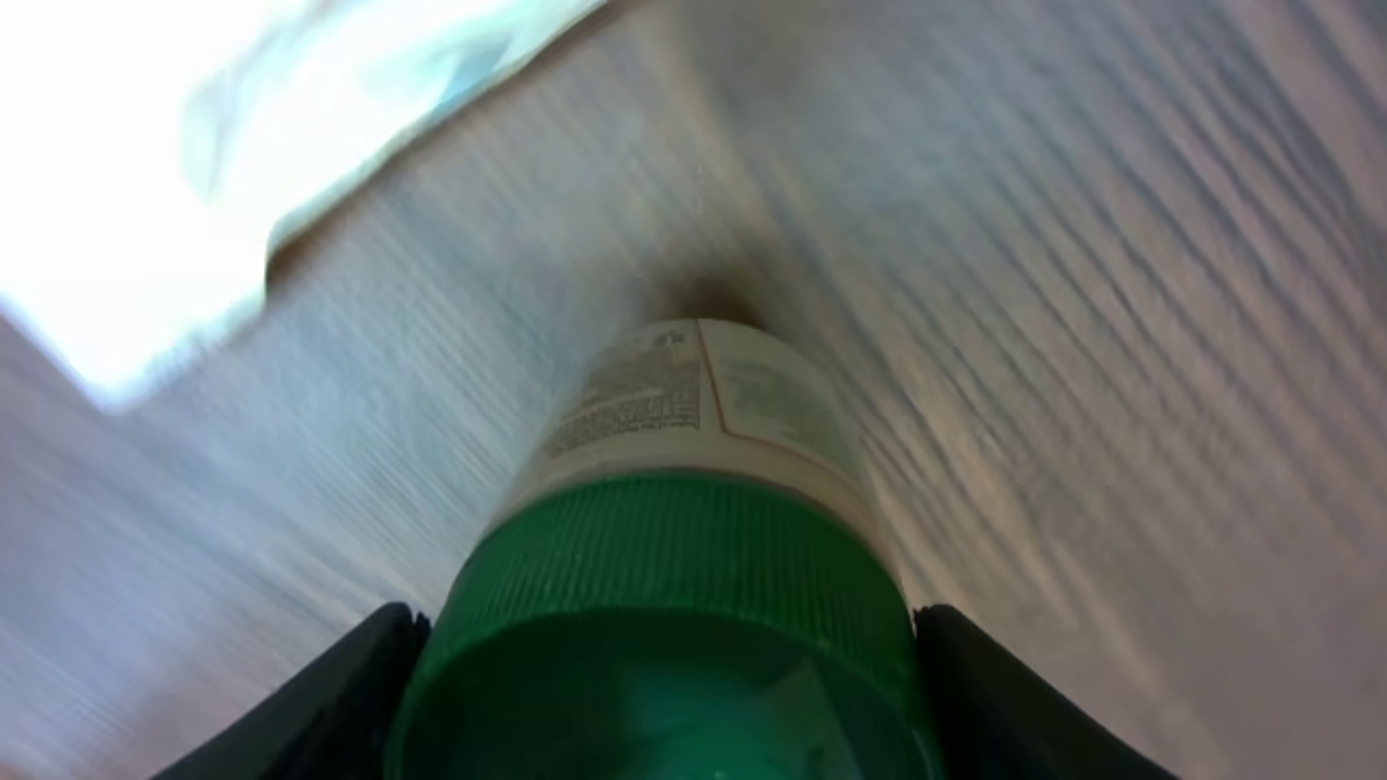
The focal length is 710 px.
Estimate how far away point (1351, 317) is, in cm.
16.9
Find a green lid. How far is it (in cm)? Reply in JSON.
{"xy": [653, 596], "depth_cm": 7.0}
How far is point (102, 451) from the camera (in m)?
0.205
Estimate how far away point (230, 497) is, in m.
0.209
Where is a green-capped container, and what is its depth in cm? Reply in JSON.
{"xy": [672, 640], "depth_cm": 7.9}
